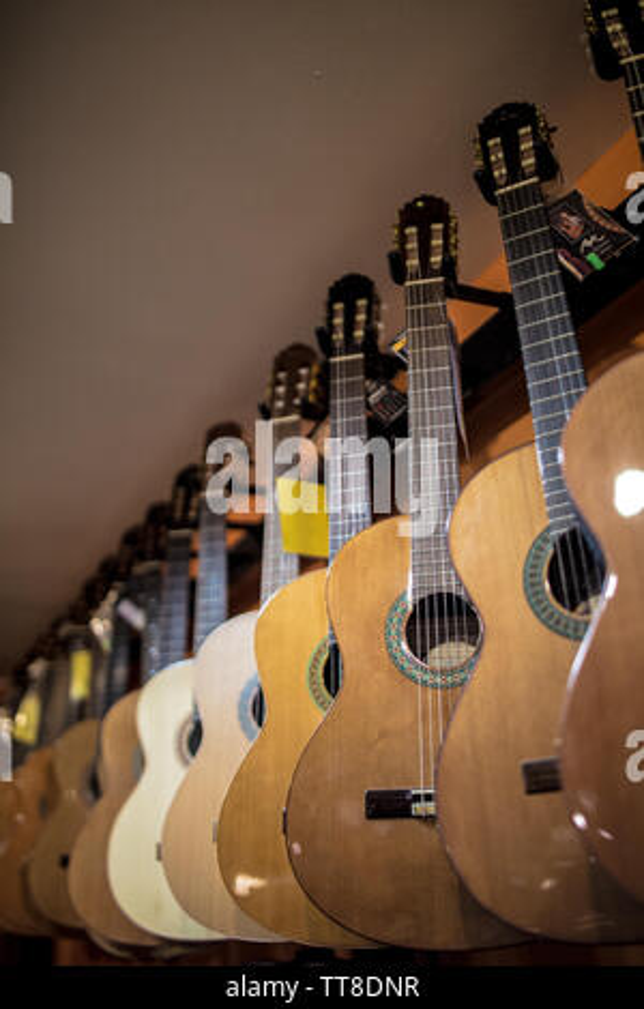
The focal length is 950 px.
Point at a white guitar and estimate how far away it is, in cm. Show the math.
Pixel: (230, 707)
Opposite edges: (196, 917), (295, 346)
Span in the image = √((295 − 196)² + (917 − 346)²) = 580 px
Real span ≈ 99.5 cm
Distance = focal length × real span ÷ span in the image = 950 × 99.5 ÷ 580 = 163.0 cm
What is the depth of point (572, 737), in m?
0.934
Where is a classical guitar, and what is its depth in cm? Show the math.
Pixel: (396, 666)
Opposite edges: (376, 937), (434, 202)
Span in the image = √((434 − 376)² + (937 − 202)²) = 737 px
Real span ≈ 95.8 cm
Distance = focal length × real span ÷ span in the image = 950 × 95.8 ÷ 737 = 123.5 cm
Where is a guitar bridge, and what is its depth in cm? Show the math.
Pixel: (400, 803)
Opposite edges: (366, 803), (434, 803)
Span in the image = 434 − 366 = 68 px
Real span ≈ 8.4 cm
Distance = focal length × real span ÷ span in the image = 950 × 8.4 ÷ 68 = 117.4 cm
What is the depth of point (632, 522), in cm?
101.0
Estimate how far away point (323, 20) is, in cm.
160.1
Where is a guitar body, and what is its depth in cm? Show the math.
Pixel: (374, 756)
Opposite edges: (353, 542), (396, 941)
Span in the image = √((396 − 353)² + (941 − 542)²) = 401 px
Real span ≈ 50.7 cm
Distance = focal length × real span ÷ span in the image = 950 × 50.7 ÷ 401 = 120.1 cm
